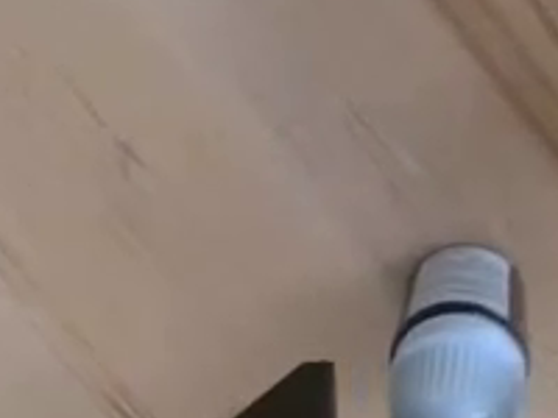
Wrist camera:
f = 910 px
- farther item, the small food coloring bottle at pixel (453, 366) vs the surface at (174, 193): The surface at (174, 193).
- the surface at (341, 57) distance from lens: 5.2 inches.
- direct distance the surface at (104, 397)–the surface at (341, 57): 2.9 inches.
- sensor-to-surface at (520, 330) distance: 4.8 inches.
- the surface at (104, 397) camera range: 6.3 inches.
